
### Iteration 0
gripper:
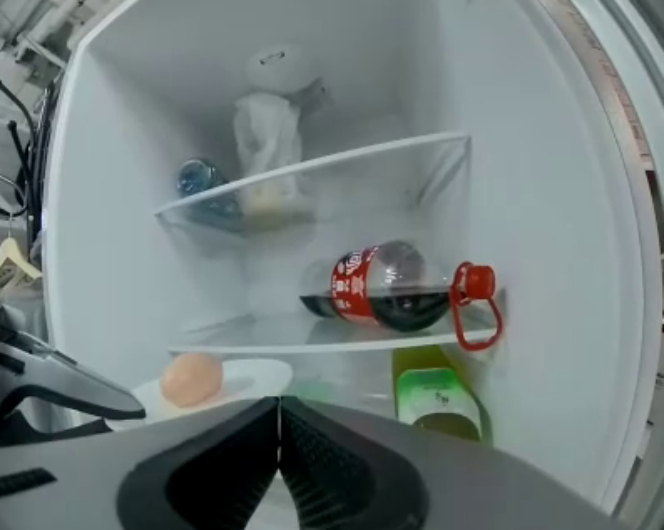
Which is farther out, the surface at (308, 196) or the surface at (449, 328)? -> The surface at (308, 196)
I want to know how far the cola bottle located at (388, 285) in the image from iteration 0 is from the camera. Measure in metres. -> Approx. 0.268 m
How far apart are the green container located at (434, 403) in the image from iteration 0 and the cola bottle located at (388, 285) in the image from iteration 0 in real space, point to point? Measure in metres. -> Approx. 0.134 m

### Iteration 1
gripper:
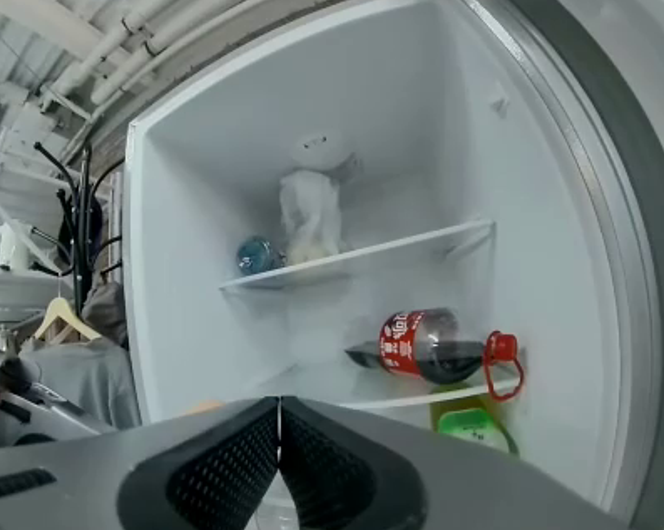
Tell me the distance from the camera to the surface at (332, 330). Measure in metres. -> Approx. 0.611 m
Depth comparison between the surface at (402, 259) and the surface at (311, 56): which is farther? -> The surface at (402, 259)
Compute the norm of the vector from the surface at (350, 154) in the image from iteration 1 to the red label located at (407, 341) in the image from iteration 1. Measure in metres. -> Approx. 0.335 m
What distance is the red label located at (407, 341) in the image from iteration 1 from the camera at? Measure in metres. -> Approx. 0.339 m
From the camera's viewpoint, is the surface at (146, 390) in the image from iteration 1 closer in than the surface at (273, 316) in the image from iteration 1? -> Yes
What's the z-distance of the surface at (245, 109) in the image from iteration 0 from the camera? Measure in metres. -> Approx. 0.362 m
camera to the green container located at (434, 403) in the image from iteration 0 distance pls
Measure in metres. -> Approx. 0.243 m
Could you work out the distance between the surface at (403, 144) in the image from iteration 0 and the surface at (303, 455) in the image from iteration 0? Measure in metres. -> Approx. 0.272 m
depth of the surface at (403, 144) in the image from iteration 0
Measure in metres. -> Approx. 0.251 m
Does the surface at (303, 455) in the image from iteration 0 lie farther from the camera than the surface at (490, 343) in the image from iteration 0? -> No
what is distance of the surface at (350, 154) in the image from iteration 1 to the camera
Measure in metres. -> Approx. 0.457 m
